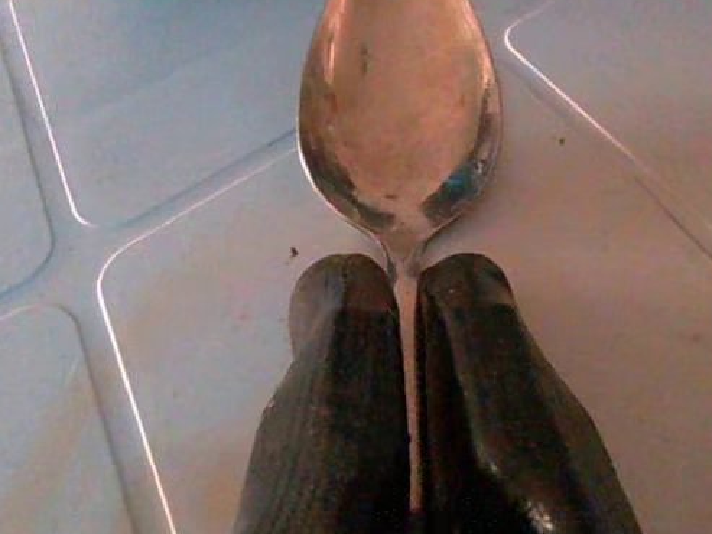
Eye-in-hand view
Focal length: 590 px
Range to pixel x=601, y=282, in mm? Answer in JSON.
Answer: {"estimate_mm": 110}
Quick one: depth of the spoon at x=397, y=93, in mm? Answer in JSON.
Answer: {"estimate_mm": 120}
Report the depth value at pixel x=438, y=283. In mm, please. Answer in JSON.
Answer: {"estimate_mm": 86}
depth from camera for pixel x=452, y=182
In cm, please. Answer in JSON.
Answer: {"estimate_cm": 11.7}
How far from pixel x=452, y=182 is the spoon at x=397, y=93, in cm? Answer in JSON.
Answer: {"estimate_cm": 2.2}
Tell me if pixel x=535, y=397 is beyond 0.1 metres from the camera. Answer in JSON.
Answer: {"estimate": false}
